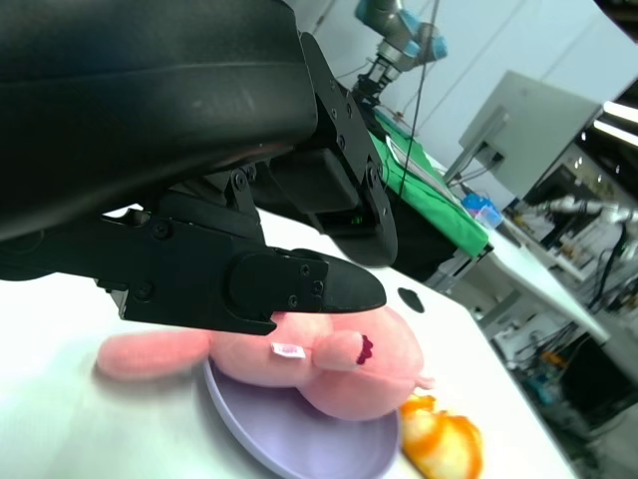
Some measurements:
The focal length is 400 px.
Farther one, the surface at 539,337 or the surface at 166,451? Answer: surface at 539,337
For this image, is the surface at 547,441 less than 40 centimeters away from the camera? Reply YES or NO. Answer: NO
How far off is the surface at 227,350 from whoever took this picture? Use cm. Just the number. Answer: 27.2
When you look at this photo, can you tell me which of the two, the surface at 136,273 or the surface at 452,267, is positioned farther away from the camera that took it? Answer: surface at 452,267
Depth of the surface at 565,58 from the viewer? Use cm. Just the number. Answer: 203.8
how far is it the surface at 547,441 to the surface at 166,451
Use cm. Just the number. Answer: 59.4
